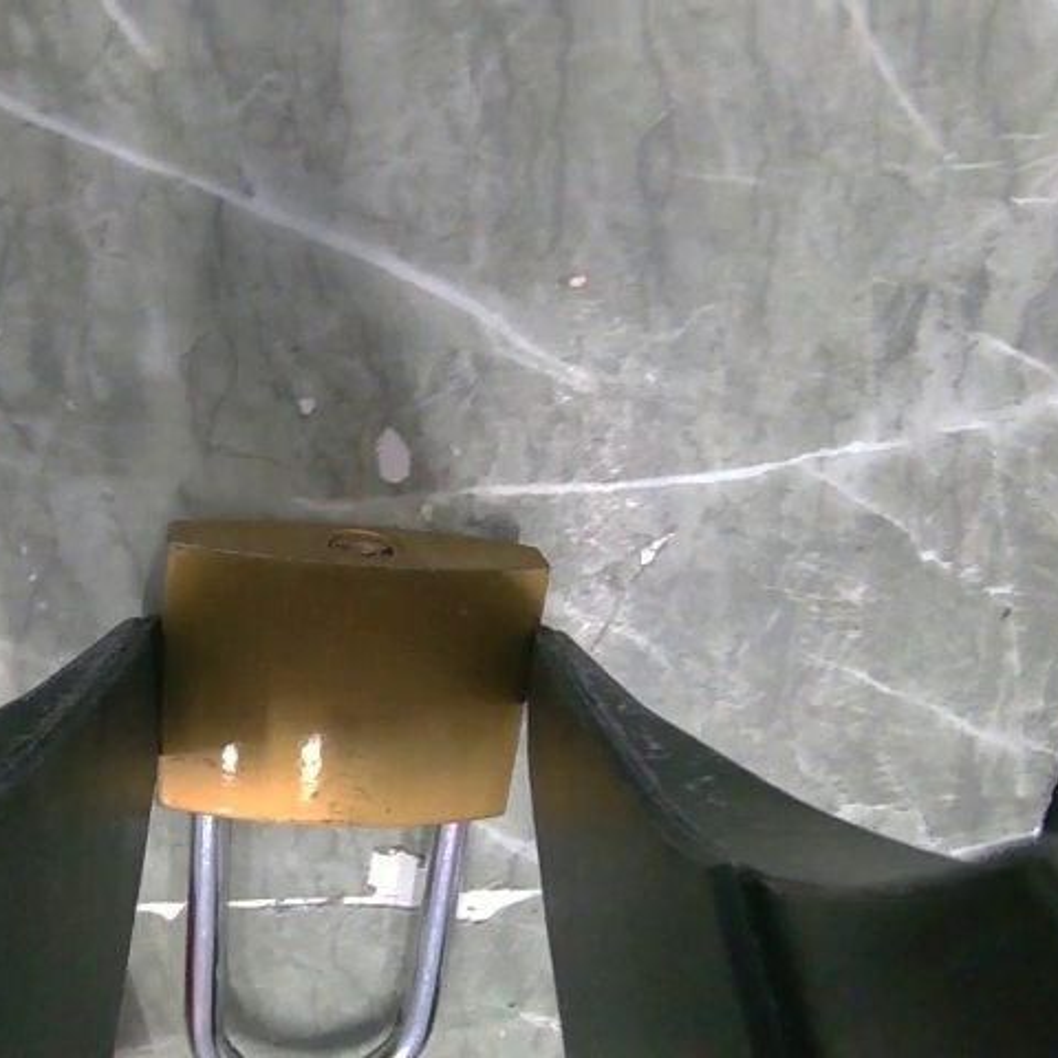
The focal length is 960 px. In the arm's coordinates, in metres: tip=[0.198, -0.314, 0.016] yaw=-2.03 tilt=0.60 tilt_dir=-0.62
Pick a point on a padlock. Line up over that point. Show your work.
Padlock: at (347, 633)
Spot straight below the gripper: (355, 646)
Gap right in the image ~ -0.002 m
Gap up in the image ~ 0.007 m
Image right, in the arm's axes = (cos(yaw), sin(yaw)) = (cos(-2.03), sin(-2.03)) = (-0.443, -0.896)
Image up, in the arm's axes = (-sin(yaw), cos(yaw)) = (0.896, -0.443)
Move = gap right * image right + gap up * image up = -0.002 * (-0.443, -0.896) + 0.007 * (0.896, -0.443) = (0.007, -0.001) m
Goal = tip + move = (0.198, -0.314) + (0.007, -0.001) = (0.205, -0.315) m
Distance to move = sqrt(0.007**2 + (-0.001)**2) = 0.007 m
Lined up already (within 0.02 m)? 0.007 < 0.02, so yes
